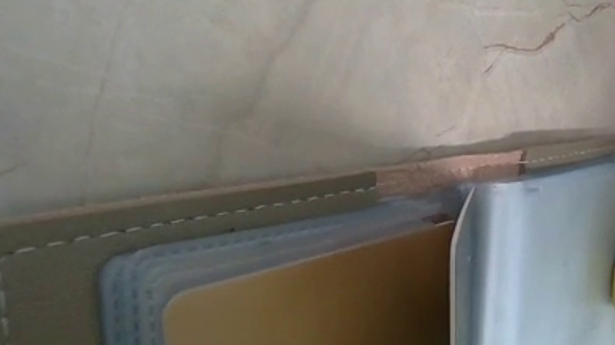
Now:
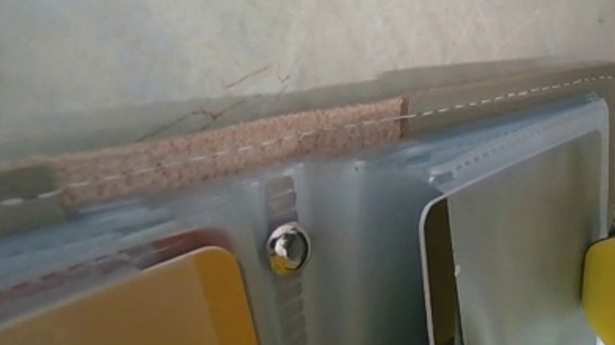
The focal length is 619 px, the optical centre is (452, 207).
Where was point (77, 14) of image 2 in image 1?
[381, 92]
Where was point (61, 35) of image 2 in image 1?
[373, 102]
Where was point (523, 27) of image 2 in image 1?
[578, 109]
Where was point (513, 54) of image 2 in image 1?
[572, 126]
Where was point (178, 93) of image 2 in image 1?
[415, 138]
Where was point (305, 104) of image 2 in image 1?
[469, 150]
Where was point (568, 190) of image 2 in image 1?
[602, 219]
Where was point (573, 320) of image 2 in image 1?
[601, 314]
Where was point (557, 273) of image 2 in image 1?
[594, 277]
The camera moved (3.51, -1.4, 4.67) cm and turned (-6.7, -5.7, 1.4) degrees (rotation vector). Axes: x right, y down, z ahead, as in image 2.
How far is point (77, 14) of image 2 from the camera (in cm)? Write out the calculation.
Match in image 1: (381, 92)
Lens distortion: small
Corrected for the turn = (381, 92) rotated by (6.7, 5.7, -1.4) degrees = (438, 17)
Parallax in x = 438 - 77 = 361 px
Pixels from centre = 438 - 452 = -14 px
Depth = (focal length * move right - pixels from centre * move ahead) / parallax = (619 * 3.51 - (-14) * 4.67) / 361 = (2172.69 - (-65.38)) / 361 = 2238.07 / 361 = 6.2 cm
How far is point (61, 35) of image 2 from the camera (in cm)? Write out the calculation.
Match in image 1: (373, 102)
Lens distortion: small
Corrected for the turn = (373, 102) rotated by (6.7, 5.7, -1.4) degrees = (430, 28)
Parallax in x = 430 - 61 = 369 px
Pixels from centre = 430 - 452 = -22 px
Depth = (focal length * move right - pixels from centre * move ahead) / parallax = (619 * 3.51 - (-22) * 4.67) / 369 = (2172.69 - (-102.74)) / 369 = 2275.43 / 369 = 6.2 cm
